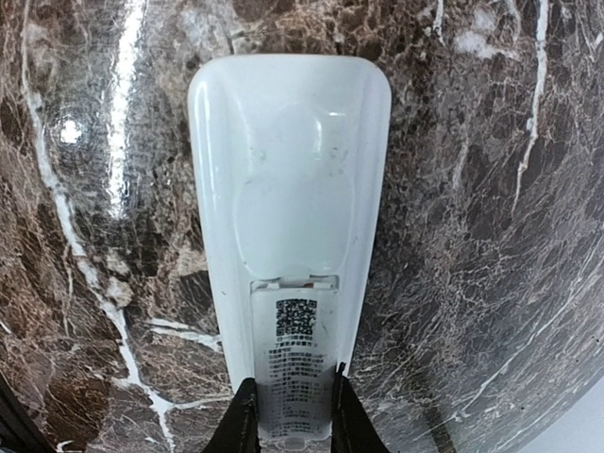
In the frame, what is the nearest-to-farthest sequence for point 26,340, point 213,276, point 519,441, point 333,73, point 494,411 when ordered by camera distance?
1. point 333,73
2. point 213,276
3. point 26,340
4. point 494,411
5. point 519,441

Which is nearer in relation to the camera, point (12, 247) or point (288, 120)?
point (288, 120)

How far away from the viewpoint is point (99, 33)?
6.6cm

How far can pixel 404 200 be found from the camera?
103 mm

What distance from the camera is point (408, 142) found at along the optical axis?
93 millimetres

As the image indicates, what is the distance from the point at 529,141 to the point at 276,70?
99 mm

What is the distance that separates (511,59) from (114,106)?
0.411 feet

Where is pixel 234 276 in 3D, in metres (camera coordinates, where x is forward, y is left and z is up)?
(0.083, 0.015, -0.013)

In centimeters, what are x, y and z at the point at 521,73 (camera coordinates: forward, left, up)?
(8.3, -7.9, 5.3)

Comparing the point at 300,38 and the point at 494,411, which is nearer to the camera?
the point at 300,38

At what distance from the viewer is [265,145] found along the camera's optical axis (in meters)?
0.07

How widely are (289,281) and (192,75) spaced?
0.06m

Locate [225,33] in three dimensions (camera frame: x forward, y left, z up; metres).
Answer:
(0.072, 0.018, 0.050)

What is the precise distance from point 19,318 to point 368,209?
0.16m

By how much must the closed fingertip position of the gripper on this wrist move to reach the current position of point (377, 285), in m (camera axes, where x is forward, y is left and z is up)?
(0.027, -0.032, 0.030)

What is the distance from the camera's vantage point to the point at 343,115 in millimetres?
68

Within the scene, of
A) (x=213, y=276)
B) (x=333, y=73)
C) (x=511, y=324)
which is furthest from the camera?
(x=511, y=324)

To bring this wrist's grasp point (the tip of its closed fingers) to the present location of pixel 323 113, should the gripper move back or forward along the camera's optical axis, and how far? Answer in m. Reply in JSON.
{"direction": "back", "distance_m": 0.027}

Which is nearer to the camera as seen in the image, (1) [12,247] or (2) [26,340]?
(1) [12,247]

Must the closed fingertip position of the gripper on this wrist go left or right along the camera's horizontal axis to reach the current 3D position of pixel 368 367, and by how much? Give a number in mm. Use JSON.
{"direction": "right", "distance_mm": 37}

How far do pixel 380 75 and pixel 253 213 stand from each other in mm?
45

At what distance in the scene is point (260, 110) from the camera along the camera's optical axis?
0.07 meters

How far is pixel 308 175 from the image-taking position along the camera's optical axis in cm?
7.2

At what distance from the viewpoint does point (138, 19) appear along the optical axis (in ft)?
0.22

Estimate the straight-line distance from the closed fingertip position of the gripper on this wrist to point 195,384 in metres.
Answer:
0.07

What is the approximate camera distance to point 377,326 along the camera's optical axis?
0.13m

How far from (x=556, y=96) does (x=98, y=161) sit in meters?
0.16
